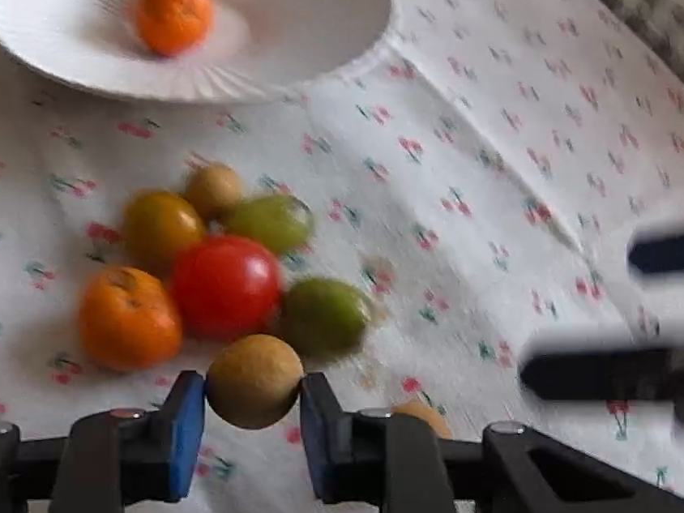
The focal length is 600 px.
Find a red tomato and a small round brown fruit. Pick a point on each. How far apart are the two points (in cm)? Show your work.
Red tomato: at (227, 288), depth ≈ 20.1 cm
Small round brown fruit: at (255, 381), depth ≈ 14.2 cm
Gap across the image ≈ 2.0 cm
Depth gap = 20.1 - 14.2 = 5.9 cm
Straight-line distance = √(gap across the image² + depth gap²) = √(2.0² + 5.9²) = 6.2 cm
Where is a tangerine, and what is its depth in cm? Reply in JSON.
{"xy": [130, 320], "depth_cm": 19.0}
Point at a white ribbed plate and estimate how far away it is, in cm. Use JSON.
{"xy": [51, 24], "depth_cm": 28.2}
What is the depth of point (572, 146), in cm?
31.0
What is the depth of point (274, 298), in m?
0.211
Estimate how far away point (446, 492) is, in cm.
7.6
